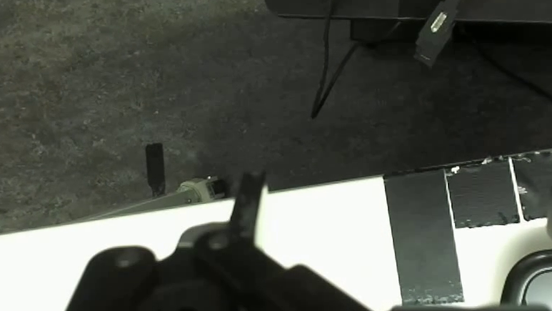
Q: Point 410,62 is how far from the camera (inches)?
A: Roughly 48.0 inches.
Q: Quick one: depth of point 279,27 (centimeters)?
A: Roughly 131.4 centimeters.
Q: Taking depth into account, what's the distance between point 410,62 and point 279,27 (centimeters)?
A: Roughly 34.0 centimeters.
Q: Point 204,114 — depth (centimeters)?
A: Roughly 138.8 centimeters.
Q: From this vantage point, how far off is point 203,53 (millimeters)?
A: Roughly 1380 millimeters.
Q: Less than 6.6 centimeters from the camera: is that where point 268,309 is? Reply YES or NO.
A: NO.
